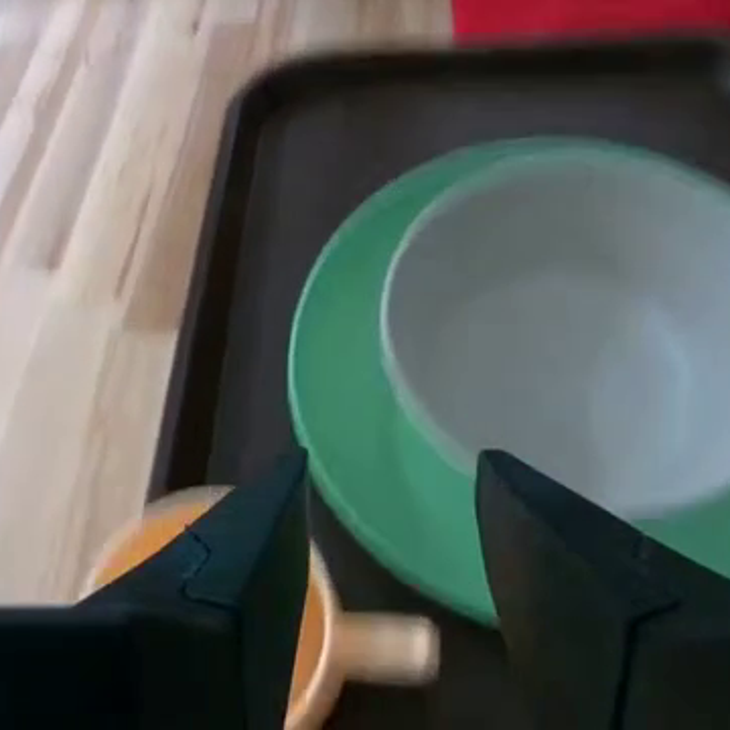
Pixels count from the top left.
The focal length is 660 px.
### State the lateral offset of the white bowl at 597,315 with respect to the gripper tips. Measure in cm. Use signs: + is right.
+11.9

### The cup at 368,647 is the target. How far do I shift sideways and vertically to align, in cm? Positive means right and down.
-0.3, +10.2

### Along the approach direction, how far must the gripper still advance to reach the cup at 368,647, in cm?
7.3

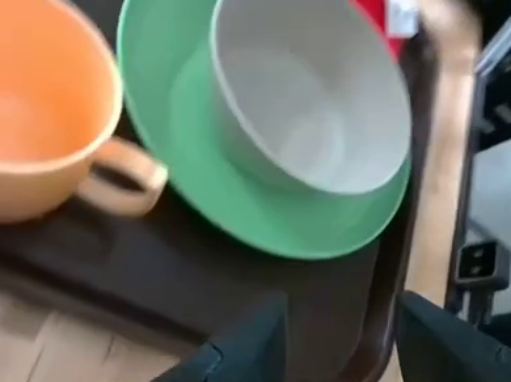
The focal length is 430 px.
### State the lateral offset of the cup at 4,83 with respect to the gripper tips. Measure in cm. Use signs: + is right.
-17.1

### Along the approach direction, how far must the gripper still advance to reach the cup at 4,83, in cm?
13.9

